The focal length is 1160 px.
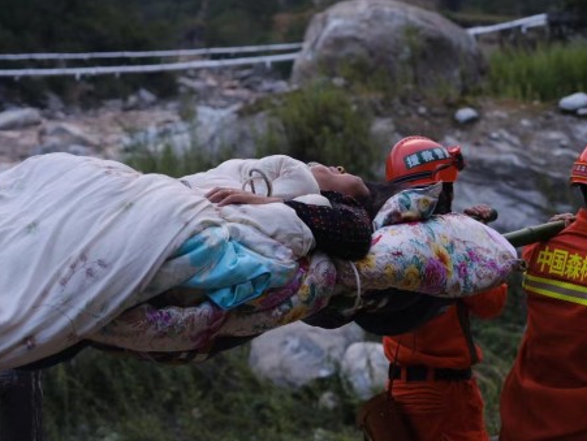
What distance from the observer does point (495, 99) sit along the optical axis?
11.6 metres

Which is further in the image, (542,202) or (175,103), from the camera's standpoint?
(175,103)

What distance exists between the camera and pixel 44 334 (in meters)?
2.45

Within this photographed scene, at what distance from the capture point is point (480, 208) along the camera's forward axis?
3438 mm

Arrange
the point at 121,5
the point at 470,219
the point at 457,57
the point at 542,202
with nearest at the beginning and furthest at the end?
1. the point at 470,219
2. the point at 542,202
3. the point at 457,57
4. the point at 121,5

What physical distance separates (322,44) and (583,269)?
357 inches

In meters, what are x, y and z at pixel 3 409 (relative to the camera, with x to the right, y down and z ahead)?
(-0.92, 0.60, 3.85)

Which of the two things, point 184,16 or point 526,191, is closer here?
point 526,191

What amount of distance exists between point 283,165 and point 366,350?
464 centimetres

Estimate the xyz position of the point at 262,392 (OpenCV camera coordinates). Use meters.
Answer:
(-0.20, 1.14, 7.83)

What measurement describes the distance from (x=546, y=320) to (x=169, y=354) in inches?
44.9

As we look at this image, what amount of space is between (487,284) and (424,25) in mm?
9505

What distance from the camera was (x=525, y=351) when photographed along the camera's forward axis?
10.9 feet

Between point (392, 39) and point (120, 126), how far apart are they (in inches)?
125

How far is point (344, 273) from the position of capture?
2.78 metres

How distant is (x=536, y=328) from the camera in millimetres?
3277

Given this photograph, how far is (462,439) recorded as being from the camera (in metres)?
3.64

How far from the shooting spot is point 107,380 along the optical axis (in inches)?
315

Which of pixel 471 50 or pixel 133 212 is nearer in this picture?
pixel 133 212

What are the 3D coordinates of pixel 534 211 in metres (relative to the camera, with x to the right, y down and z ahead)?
(2.09, -0.08, 9.94)

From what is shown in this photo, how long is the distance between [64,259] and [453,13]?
29.5 meters

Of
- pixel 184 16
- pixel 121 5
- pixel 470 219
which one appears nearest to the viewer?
pixel 470 219

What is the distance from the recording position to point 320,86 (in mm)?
10908
